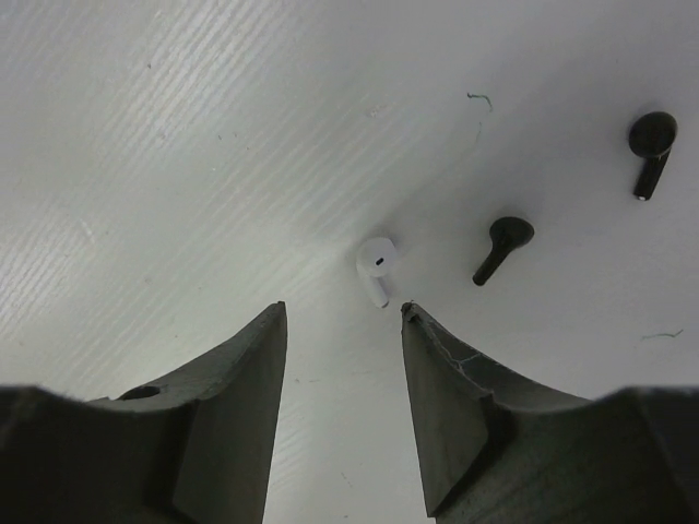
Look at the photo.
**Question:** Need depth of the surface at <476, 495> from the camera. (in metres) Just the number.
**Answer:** 0.072

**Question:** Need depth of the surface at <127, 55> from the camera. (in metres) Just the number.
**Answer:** 0.152

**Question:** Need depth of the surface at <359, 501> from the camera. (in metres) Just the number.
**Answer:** 0.251

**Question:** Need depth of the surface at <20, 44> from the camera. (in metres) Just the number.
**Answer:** 0.153

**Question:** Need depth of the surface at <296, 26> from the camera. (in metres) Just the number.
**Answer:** 0.145

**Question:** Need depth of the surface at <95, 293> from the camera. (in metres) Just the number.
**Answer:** 0.198

